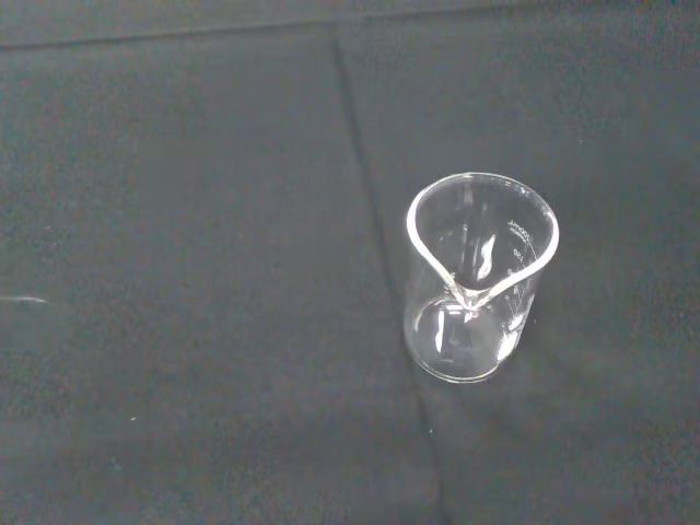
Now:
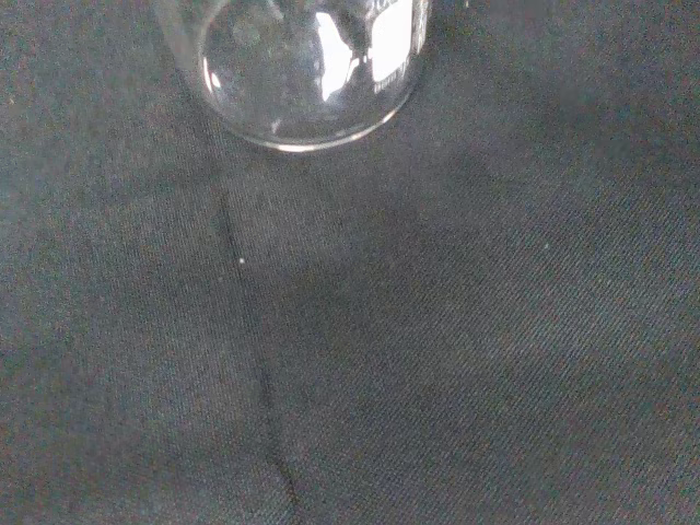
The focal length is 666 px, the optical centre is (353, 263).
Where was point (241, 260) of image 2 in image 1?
[430, 431]
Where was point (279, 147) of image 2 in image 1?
[445, 379]
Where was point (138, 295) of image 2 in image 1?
[384, 442]
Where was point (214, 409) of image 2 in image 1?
[421, 498]
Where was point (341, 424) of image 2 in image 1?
[477, 511]
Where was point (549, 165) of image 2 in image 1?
[573, 404]
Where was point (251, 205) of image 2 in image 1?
[434, 406]
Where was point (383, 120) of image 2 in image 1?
[495, 373]
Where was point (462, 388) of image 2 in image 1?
[531, 502]
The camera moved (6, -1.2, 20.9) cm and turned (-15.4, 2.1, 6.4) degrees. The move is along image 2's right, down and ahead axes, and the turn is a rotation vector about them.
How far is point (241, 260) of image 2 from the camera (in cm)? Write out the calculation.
Same point in image 1: (430, 431)
Lens distortion: small
Corrected for the turn = (430, 431) rotated by (15.4, -2.1, -6.4) degrees = (411, 241)
Parallax in x = 411 - 241 = 170 px
Pixels from centre = 411 - 353 = 58 px
Depth = (focal length * move right - pixels from centre * move ahead) / parallax = (666 * 6 - 58 * 20.9) / 170 = (3996 - 1212.2) / 170 = 2783.8 / 170 = 16.4 cm
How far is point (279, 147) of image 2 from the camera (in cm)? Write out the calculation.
Same point in image 1: (445, 379)
Lens distortion: small
Corrected for the turn = (445, 379) rotated by (15.4, -2.1, -6.4) degrees = (422, 189)
Parallax in x = 422 - 279 = 143 px
Pixels from centre = 422 - 353 = 69 px
Depth = (focal length * move right - pixels from centre * move ahead) / parallax = (666 * 6 - 69 * 20.9) / 143 = (3996 - 1442.1) / 143 = 2553.9 / 143 = 17.9 cm
